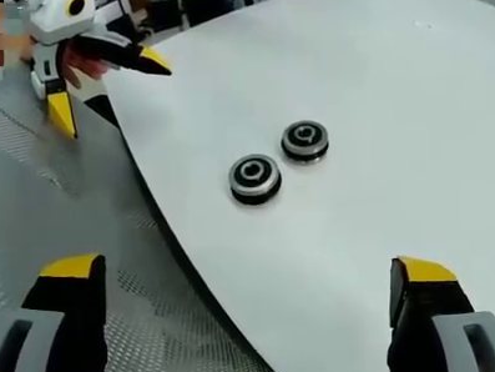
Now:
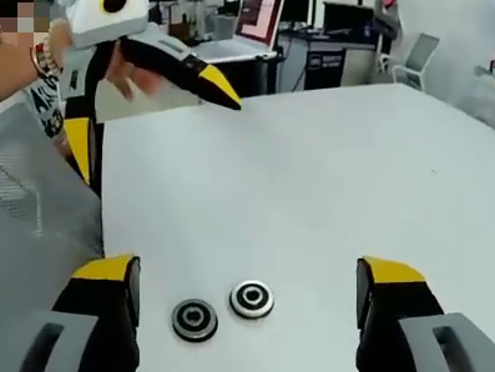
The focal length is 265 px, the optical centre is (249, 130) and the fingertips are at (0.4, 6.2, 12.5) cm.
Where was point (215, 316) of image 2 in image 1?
[275, 166]
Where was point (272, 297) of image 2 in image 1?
[325, 135]
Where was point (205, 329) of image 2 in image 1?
[266, 182]
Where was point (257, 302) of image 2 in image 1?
[311, 138]
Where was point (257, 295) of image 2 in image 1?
[310, 132]
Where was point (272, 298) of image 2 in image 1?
[326, 136]
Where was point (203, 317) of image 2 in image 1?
[263, 169]
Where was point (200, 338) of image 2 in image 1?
[261, 196]
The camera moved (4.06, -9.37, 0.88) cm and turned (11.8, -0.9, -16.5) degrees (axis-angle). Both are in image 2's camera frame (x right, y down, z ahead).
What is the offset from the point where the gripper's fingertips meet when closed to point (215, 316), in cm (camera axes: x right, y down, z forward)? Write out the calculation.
Match in image 1: (275, 166)
Lens distortion: too large to triangulate
Estimated depth ≈ 19.9 cm
Right of the camera ≈ -3.1 cm
Down from the camera ≈ 17.2 cm
From the fingertips = (right, down, depth) - fingertips = (-3.1, 17.2, 19.9) - (0.4, 6.2, 12.5) = (-3.5, 11.0, 7.4) cm
Would the fingertips close on that exact spot? no
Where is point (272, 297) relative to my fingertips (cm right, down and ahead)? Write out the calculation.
Match in image 1: (325, 135)
Lens distortion: too large to triangulate
Estimated depth ≈ 22.1 cm
Right of the camera ≈ 2.3 cm
Down from the camera ≈ 16.4 cm
From the fingertips = (right, down, depth) - fingertips = (2.3, 16.4, 22.1) - (0.4, 6.2, 12.5) = (1.9, 10.2, 9.6) cm
Would the fingertips close on that exact spot? no
